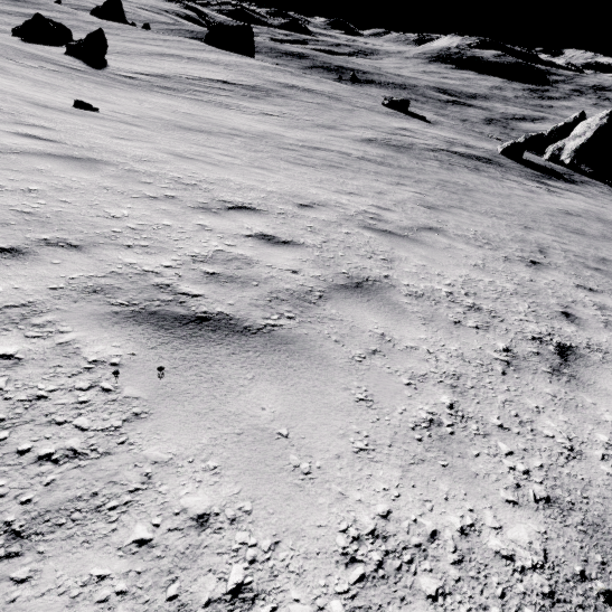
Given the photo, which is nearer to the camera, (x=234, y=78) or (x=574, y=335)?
(x=574, y=335)

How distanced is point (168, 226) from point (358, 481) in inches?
119

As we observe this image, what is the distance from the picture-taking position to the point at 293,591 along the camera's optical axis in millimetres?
1129

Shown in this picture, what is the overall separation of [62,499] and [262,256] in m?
2.63

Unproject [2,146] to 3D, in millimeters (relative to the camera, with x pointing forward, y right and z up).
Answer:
(4525, -3605, 1908)

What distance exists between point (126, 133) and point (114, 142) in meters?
1.58

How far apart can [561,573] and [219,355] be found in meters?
1.89

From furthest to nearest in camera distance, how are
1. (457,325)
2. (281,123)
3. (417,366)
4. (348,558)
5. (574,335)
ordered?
(281,123)
(574,335)
(457,325)
(417,366)
(348,558)

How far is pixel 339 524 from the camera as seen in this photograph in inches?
53.8

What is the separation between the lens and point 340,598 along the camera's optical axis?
1.15 m

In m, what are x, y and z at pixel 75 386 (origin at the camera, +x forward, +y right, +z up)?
(1.60, -0.99, -0.35)

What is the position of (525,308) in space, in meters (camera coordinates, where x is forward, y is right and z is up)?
(4.37, 2.78, -0.03)

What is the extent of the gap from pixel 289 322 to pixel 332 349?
0.39 meters

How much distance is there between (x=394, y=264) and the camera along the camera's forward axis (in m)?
4.45

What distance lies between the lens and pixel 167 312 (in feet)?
7.53

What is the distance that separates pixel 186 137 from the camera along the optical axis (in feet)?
34.1

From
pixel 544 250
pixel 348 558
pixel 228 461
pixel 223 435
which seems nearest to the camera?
pixel 348 558

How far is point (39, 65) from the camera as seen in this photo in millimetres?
18840

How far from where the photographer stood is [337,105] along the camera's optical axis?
31.8 meters

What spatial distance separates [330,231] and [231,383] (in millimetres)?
3479

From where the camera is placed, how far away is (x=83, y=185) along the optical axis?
403 centimetres

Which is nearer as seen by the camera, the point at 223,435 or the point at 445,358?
the point at 223,435

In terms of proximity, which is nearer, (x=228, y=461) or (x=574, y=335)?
(x=228, y=461)
